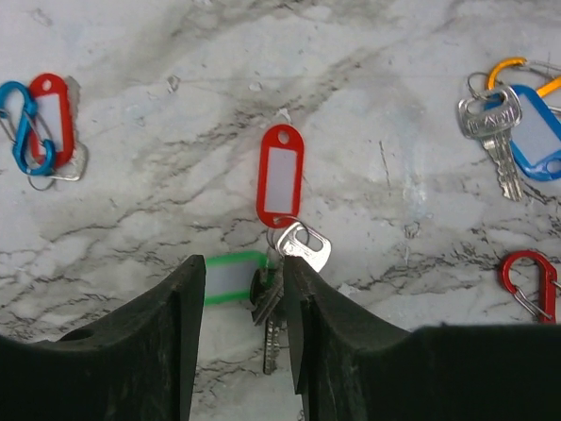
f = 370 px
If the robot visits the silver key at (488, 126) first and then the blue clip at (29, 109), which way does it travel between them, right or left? left
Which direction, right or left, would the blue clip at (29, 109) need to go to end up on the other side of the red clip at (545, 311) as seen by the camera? right
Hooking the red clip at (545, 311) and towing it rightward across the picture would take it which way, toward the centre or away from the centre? away from the centre
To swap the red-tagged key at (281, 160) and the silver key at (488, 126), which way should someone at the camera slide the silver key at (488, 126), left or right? left
